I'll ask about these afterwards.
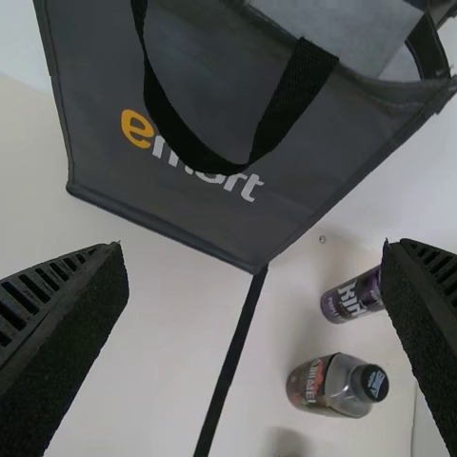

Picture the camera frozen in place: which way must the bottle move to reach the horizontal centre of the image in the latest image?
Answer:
left
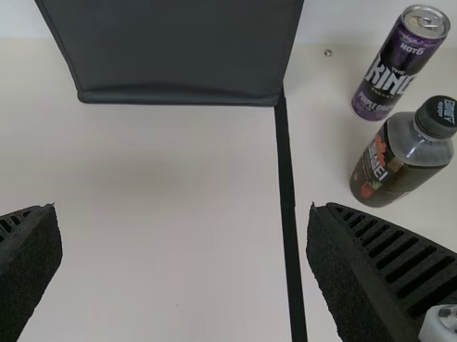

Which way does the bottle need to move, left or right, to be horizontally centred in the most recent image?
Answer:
left
